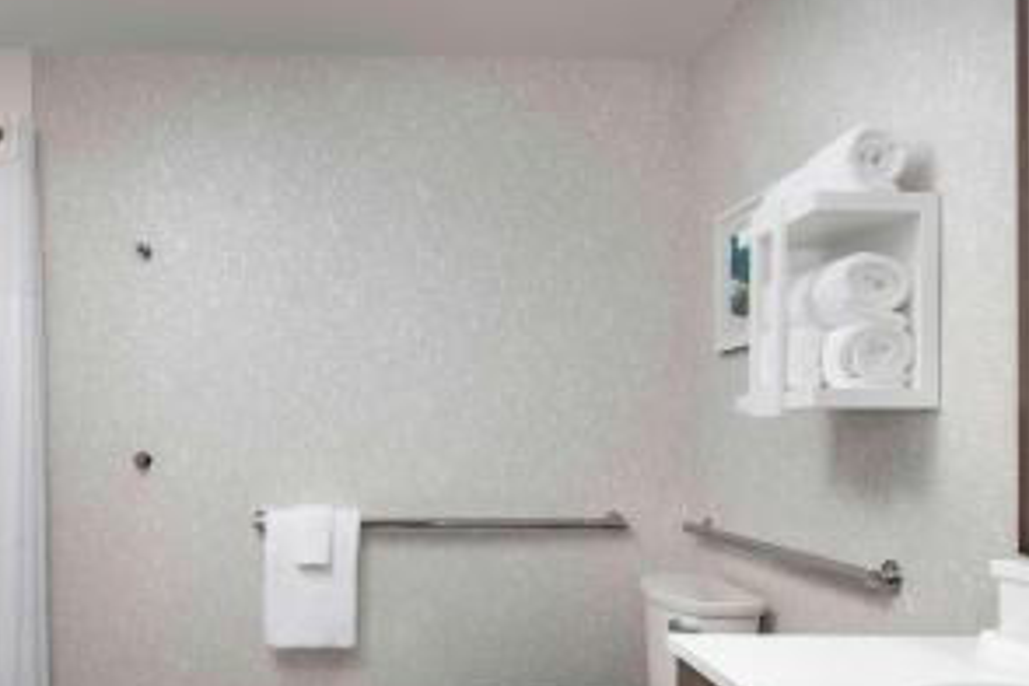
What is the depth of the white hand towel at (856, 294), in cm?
174.5
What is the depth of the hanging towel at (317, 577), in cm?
292.0
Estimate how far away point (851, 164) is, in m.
1.775
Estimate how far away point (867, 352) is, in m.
1.742
